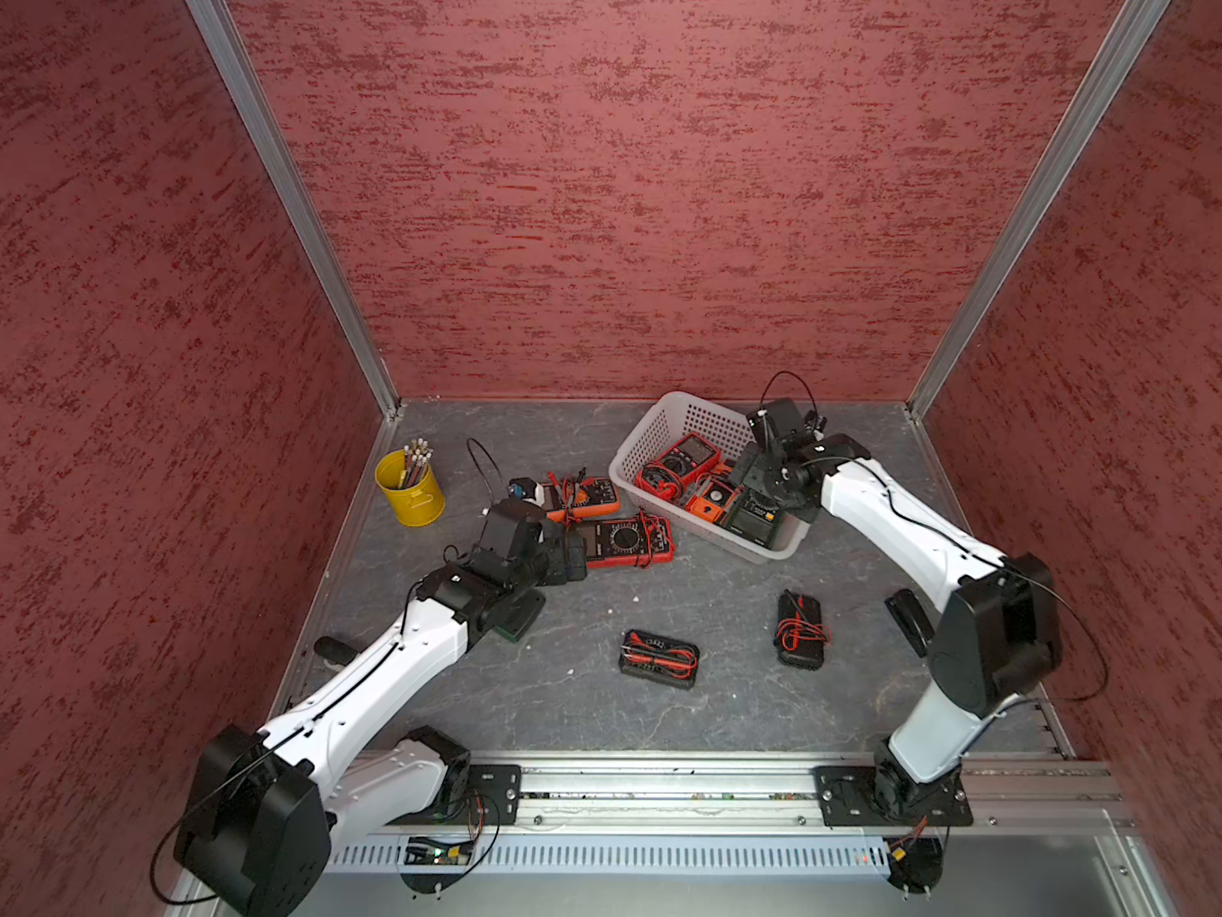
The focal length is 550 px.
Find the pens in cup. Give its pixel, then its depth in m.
(418, 452), 0.912 m
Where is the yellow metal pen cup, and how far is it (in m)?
(421, 504), 0.972 m
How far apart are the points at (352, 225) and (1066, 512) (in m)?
1.252
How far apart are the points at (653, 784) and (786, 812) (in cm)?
18.2
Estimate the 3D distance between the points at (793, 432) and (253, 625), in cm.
82.8
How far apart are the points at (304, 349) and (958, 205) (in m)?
1.133
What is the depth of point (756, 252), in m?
0.981
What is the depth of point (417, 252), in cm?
99.1
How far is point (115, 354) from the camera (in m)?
0.602
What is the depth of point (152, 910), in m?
0.658
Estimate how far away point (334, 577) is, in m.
1.012
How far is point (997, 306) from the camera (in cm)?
102.2
